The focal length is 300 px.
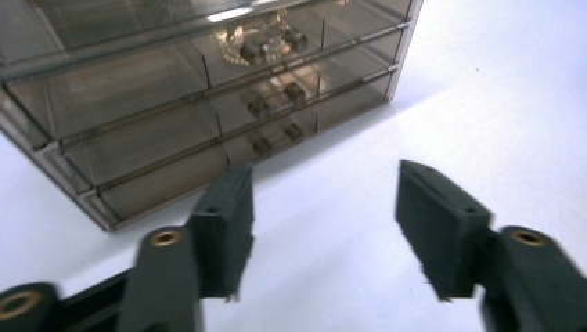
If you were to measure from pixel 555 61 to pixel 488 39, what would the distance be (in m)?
0.070

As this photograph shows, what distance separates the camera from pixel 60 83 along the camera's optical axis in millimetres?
116

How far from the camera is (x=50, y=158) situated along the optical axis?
0.129 meters

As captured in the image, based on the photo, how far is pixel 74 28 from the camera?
114 mm

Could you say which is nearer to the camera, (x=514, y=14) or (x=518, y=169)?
(x=518, y=169)

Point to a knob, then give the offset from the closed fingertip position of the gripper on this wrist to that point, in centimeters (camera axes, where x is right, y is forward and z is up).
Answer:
[260,145], offset (-3.2, 9.0, 2.0)

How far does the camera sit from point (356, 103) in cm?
23.7

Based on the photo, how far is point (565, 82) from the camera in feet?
0.950

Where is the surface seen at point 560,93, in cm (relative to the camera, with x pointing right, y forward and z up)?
(25.0, 27.7, 6.7)

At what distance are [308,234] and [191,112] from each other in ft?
0.317

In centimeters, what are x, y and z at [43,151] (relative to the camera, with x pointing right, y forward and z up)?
(-10.5, 12.6, 0.6)

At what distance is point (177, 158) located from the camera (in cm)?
17.2

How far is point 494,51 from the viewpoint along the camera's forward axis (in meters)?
0.325

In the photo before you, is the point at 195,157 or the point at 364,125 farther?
the point at 364,125

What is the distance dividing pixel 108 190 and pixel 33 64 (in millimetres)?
70

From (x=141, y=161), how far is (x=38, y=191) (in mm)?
99

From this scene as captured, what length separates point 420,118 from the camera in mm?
252

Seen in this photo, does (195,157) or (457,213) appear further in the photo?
(195,157)
